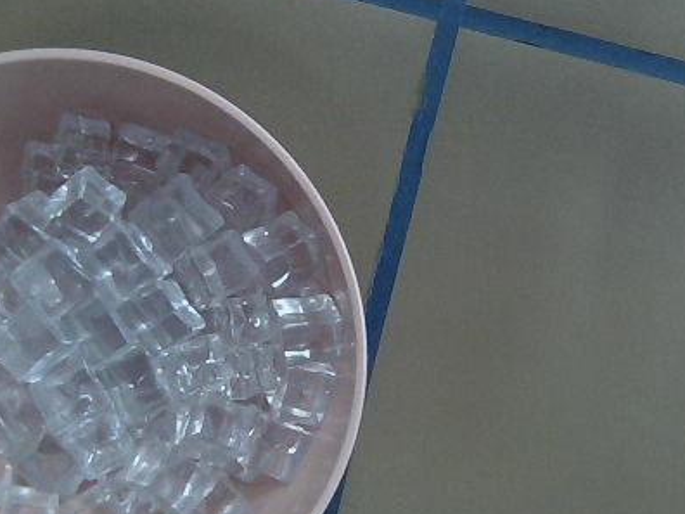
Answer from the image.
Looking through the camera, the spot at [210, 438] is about 32 centimeters away.
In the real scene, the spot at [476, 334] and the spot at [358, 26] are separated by 15 centimeters, point to point.
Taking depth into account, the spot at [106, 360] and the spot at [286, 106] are 14 centimeters apart.
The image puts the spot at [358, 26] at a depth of 37 centimeters.
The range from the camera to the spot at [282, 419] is 32 centimeters.
